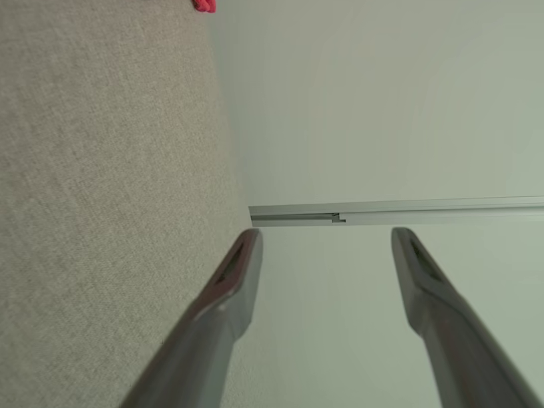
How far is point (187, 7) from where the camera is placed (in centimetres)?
29.0

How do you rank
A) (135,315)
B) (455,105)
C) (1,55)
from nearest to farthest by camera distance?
(1,55) < (135,315) < (455,105)

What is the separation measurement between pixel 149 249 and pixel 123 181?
4.7 cm

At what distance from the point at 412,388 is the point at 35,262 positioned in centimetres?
115.7

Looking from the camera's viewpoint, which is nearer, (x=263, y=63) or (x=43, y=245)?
(x=43, y=245)

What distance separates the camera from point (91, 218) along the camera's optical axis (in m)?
0.18

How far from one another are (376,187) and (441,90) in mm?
234

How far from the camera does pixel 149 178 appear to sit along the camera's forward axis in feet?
0.73

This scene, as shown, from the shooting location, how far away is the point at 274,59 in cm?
60.8

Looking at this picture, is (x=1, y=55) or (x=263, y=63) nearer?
(x=1, y=55)

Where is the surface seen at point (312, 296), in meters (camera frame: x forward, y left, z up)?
(0.886, -0.110, -0.248)

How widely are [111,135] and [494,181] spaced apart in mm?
678

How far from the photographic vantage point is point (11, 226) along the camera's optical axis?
14.2 centimetres

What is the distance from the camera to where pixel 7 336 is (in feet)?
0.46

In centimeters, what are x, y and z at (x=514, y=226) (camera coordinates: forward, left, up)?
(63.7, -52.7, -5.1)

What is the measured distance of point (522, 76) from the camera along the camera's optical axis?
1.652 ft

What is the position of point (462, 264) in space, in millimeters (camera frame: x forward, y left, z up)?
(718, -447, -146)

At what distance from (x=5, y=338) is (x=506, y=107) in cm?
70.2

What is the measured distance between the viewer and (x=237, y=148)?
71.6 cm

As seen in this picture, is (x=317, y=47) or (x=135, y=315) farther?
(x=317, y=47)

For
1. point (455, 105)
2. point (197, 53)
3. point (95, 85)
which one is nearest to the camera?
point (95, 85)

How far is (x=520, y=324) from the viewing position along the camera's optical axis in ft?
2.51

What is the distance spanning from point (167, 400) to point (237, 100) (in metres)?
0.65
